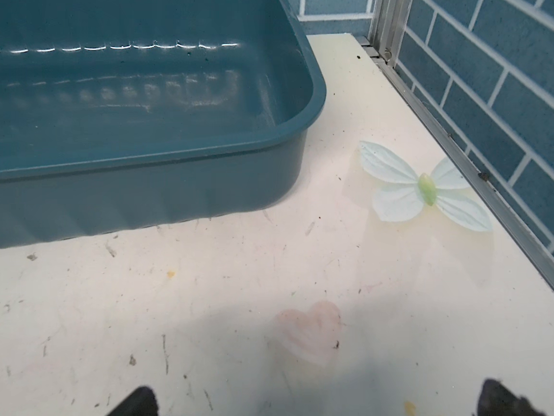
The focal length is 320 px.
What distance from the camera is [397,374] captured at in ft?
0.524

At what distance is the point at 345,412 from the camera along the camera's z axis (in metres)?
0.149

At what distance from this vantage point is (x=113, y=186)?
17.2 centimetres

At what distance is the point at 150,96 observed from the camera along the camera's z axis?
0.298 meters

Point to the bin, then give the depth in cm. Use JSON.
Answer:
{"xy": [92, 202], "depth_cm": 18.2}

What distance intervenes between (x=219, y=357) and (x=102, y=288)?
77 mm

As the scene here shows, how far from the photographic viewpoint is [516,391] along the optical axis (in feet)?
0.503

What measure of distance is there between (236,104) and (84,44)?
16.0 centimetres

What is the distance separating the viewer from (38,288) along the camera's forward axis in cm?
19.2

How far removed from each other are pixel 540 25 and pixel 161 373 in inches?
14.33

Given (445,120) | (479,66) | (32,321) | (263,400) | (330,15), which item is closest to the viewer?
(263,400)

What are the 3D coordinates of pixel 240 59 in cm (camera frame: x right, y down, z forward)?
(-3.4, -13.7, 33.0)

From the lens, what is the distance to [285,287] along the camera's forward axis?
19.1cm

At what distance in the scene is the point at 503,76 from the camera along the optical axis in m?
0.289

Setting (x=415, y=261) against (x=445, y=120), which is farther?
(x=445, y=120)

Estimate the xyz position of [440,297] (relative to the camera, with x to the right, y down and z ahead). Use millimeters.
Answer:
(99, 51, 187)

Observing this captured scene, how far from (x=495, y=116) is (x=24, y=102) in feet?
1.373

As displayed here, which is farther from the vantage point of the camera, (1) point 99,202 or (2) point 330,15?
(2) point 330,15
